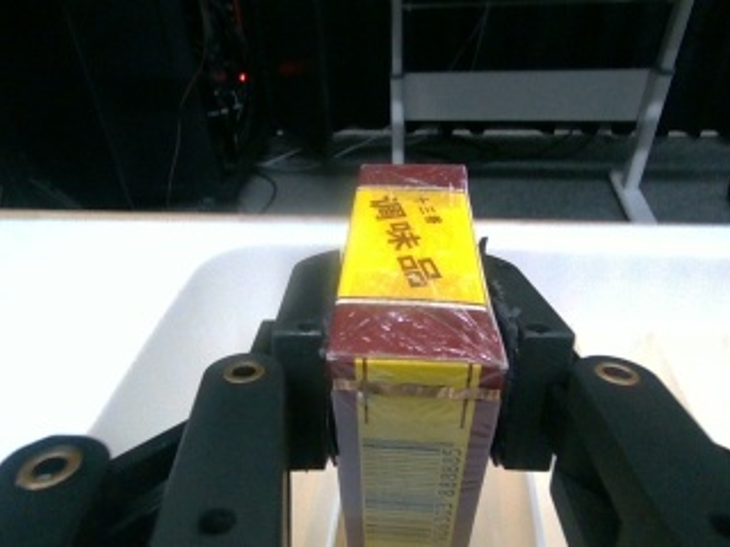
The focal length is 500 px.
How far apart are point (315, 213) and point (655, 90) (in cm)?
108.3

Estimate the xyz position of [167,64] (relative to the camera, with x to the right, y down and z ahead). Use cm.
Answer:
(-54.8, -58.0, 135.3)

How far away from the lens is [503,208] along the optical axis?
5.540 feet

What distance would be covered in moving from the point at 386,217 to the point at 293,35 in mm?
2016

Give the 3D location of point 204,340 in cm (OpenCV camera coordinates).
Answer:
(-5.8, 2.4, 17.6)

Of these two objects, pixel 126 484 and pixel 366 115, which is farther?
pixel 366 115

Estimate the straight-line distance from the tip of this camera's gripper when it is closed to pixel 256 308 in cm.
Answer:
9.8

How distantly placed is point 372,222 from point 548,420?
4.0 centimetres

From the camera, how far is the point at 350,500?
7.8cm

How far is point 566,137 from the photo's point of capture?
6.931ft

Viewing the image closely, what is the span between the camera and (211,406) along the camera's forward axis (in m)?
0.06

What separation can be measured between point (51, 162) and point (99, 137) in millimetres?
152

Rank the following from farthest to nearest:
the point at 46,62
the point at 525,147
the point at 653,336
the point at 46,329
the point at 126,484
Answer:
the point at 525,147 → the point at 46,62 → the point at 46,329 → the point at 653,336 → the point at 126,484

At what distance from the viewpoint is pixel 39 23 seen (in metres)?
1.25

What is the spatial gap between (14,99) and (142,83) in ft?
1.04

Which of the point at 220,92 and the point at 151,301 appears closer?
the point at 151,301

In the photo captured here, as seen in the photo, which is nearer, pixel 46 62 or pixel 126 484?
pixel 126 484

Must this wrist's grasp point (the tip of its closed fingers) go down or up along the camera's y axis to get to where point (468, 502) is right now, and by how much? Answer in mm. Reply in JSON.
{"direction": "down", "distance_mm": 29}

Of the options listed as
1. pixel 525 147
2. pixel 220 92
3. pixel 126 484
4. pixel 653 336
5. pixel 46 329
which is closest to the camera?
pixel 126 484

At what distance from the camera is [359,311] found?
63 mm

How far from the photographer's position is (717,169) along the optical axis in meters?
1.85

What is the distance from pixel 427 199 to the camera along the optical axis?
3.25 inches

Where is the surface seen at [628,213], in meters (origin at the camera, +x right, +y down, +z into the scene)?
(0.826, -0.190, 1.573)

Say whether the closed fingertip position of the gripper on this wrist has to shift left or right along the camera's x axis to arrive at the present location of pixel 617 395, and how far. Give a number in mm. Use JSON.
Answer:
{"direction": "right", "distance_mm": 27}

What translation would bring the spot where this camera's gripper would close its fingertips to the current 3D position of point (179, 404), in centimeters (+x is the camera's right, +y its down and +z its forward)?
(-6.6, 3.6, 4.7)

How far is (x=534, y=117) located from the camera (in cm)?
161.7

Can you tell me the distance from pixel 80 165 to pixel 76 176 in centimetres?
3.9
